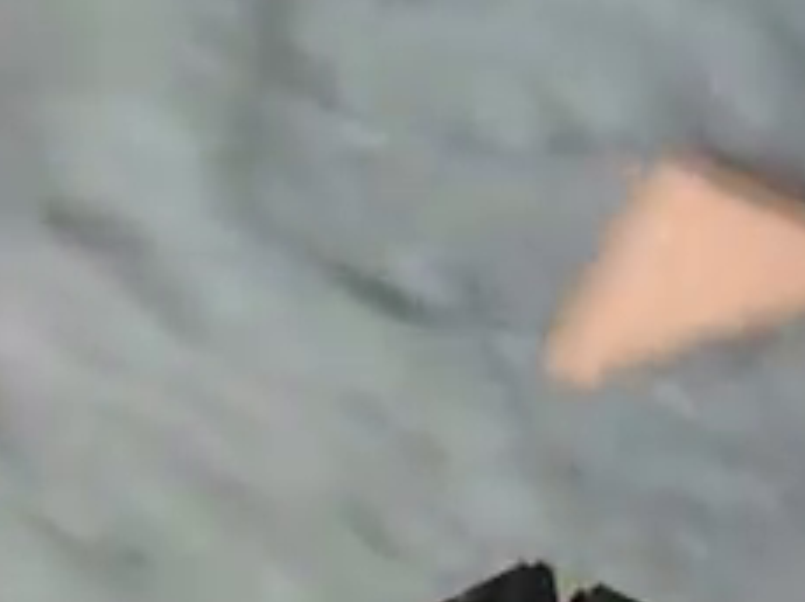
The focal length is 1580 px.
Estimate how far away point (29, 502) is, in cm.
23.0
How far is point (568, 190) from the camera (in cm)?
20.1
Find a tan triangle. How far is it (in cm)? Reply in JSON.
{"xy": [708, 271], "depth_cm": 19.6}
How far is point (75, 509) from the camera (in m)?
0.23
